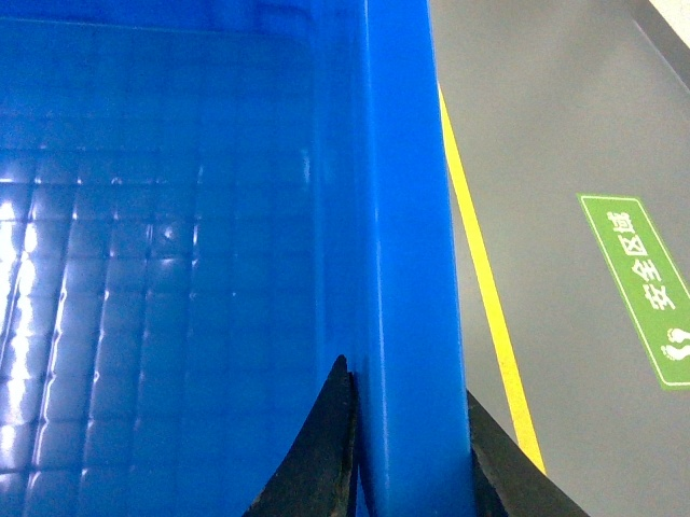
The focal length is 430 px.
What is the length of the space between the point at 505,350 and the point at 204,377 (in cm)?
115.8

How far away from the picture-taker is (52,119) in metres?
0.241

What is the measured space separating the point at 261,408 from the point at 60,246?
13.6 cm

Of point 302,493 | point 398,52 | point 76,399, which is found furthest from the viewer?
point 76,399

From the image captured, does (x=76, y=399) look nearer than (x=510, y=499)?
No

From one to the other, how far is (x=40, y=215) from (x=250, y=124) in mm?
123

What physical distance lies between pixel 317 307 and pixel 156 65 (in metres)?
0.173

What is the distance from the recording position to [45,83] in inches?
9.60

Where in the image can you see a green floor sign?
(647, 291)

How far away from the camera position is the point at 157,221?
9.21 inches

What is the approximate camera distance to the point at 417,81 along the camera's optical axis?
0.273ft

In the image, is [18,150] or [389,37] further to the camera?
[18,150]

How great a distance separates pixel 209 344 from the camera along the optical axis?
218 mm

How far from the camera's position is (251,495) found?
0.198 m

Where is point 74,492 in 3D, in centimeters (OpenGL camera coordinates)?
(-12.5, -10.4, -19.3)

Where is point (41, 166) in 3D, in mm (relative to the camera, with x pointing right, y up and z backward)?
(-171, 53, -236)

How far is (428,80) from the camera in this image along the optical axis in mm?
84

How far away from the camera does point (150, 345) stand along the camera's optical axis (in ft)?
0.706
